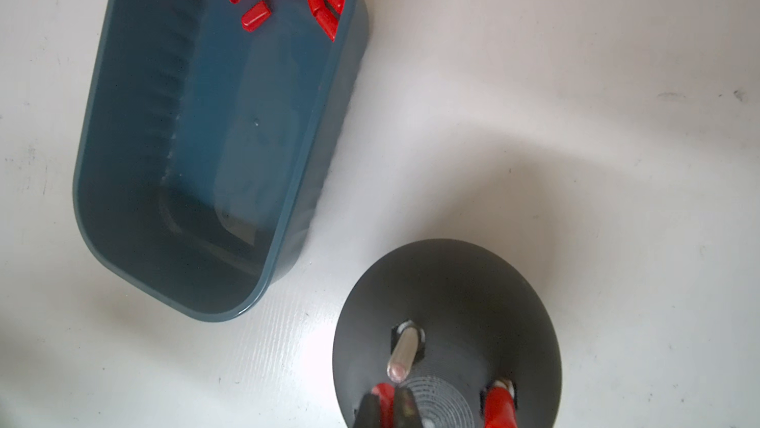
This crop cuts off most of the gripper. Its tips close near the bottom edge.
- With 0.17 m more along my pointing direction, would I still be short of the blue tray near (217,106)? True or false?
= True
- alignment move for the blue tray? Measure in m.
= left: 0.139 and up: 0.038
